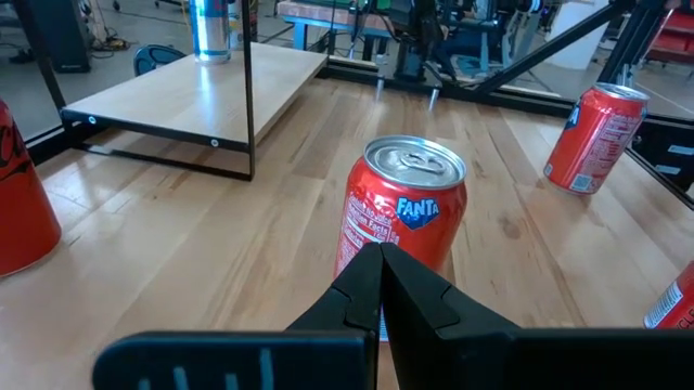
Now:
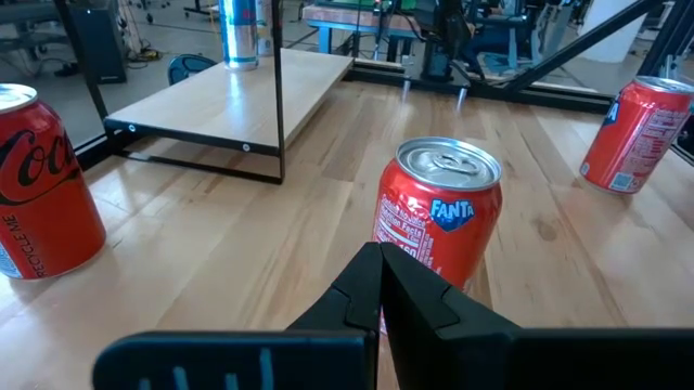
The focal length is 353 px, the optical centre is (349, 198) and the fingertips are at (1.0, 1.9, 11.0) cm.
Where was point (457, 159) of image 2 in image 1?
[423, 158]
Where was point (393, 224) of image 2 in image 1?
[360, 222]
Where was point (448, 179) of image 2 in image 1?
[415, 177]
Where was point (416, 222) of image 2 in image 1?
[383, 220]
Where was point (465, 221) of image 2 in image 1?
[430, 219]
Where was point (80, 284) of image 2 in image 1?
[33, 283]
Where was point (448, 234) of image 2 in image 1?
[413, 232]
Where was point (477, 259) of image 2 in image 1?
[443, 257]
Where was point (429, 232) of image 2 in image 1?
[394, 230]
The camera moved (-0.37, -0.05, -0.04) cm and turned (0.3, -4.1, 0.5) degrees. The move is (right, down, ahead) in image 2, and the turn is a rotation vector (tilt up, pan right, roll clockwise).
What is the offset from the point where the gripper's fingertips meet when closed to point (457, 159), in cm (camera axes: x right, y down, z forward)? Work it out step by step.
Same point in image 1: (423, 158)
Lens distortion: small
With the camera's turn undone = (423, 158) rotated by (-0.3, 4.1, -0.5) degrees = (449, 158)
Disparity in x = 449 − 457 = -8 px, too small to triangulate
Estimated depth ≈ 18.5 cm
Right of the camera = (x − centre x) × depth ÷ focal length = (457 − 349) × 18.5 ÷ 353 = 5.7 cm
Down from the camera = (y − centre y) × depth ÷ focal length = (159 − 198) × 18.5 ÷ 353 = -2.0 cm
From the fingertips = (right, down, depth) − fingertips = (5.7, -2.0, 18.5) − (1.0, 1.9, 11.0) = (4.7, -3.9, 7.5) cm
If I closed now, would that point be between the fingertips? no
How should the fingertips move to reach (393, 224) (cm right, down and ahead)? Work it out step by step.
Same point in image 1: (360, 222)
Lens distortion: small
With the camera's turn undone = (360, 222) rotated by (-0.3, 4.1, -0.5) degrees = (386, 224)
Disparity in x = 386 − 393 = -7 px, too small to triangulate
Estimated depth ≈ 17.9 cm
Right of the camera = (x − centre x) × depth ÷ focal length = (393 − 349) × 17.9 ÷ 353 = 2.2 cm
Down from the camera = (y − centre y) × depth ÷ focal length = (224 − 198) × 17.9 ÷ 353 = 1.3 cm
From the fingertips = (right, down, depth) − fingertips = (2.2, 1.3, 17.9) − (1.0, 1.9, 11.0) = (1.2, -0.6, 6.9) cm
If I closed now, would that point be between the fingertips? no
